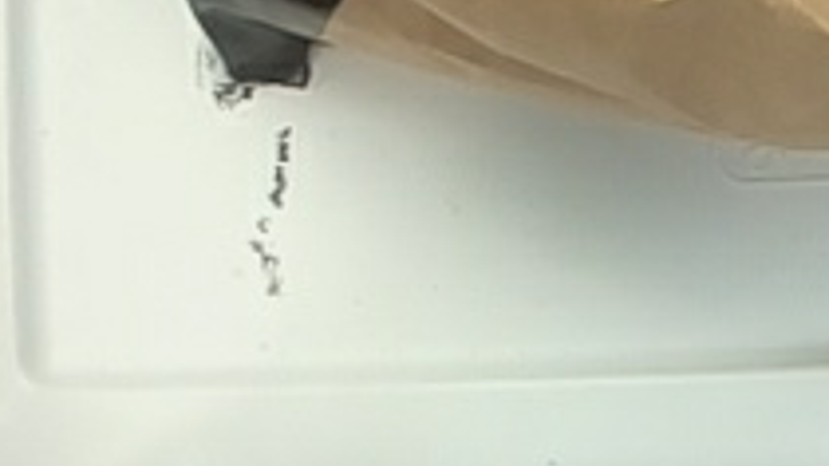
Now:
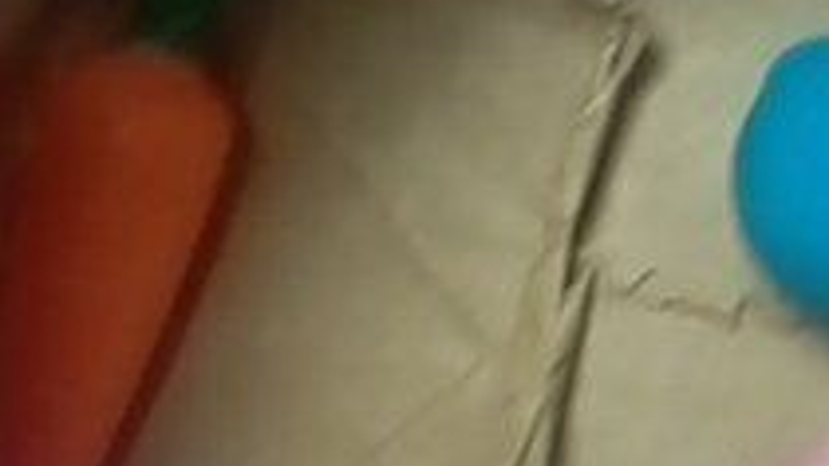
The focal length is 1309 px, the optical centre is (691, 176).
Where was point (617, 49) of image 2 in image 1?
out of view
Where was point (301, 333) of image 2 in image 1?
out of view
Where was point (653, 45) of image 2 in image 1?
out of view
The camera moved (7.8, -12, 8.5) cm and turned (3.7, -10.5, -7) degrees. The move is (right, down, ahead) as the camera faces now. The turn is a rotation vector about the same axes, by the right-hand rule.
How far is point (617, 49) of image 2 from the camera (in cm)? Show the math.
Same point in image 1: out of view, so can't triangulate
Estimated depth ≈ 21.1 cm
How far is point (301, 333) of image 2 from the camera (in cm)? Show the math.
Same point in image 1: out of view, so can't triangulate
Estimated depth ≈ 21.9 cm
